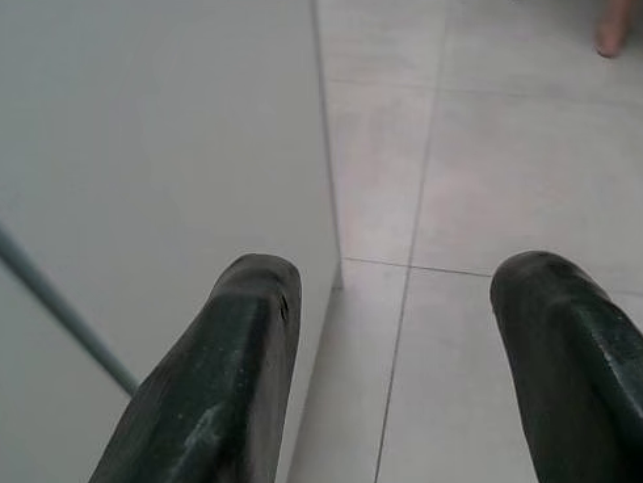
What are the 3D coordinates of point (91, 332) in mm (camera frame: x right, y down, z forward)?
(-114, 45, 276)

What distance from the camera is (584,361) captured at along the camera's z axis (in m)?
0.07

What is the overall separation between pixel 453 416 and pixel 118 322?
2.086 feet

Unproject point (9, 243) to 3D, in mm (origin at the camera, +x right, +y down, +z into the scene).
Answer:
(-123, 1, 222)

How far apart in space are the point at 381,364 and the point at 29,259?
2.282 feet

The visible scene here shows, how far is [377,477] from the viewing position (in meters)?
0.76

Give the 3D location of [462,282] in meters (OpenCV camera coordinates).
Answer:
(0.250, 0.074, 0.940)

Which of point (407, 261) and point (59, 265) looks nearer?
point (59, 265)

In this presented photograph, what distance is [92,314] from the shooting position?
0.28 m

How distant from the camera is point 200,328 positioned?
0.07m

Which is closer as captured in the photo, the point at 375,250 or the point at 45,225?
the point at 45,225

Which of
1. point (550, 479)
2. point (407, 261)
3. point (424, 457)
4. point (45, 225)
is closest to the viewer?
point (550, 479)

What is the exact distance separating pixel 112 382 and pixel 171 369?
25.2 cm

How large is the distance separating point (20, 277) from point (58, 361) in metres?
0.05

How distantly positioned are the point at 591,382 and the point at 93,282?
0.838ft

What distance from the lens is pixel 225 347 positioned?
69mm

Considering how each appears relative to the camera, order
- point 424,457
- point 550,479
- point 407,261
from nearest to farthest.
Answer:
1. point 550,479
2. point 424,457
3. point 407,261

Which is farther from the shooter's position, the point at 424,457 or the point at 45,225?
the point at 424,457

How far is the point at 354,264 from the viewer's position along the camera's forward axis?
3.223 ft

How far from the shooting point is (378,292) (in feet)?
3.10

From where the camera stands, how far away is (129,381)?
31.3cm

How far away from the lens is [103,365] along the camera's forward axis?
28.8 centimetres
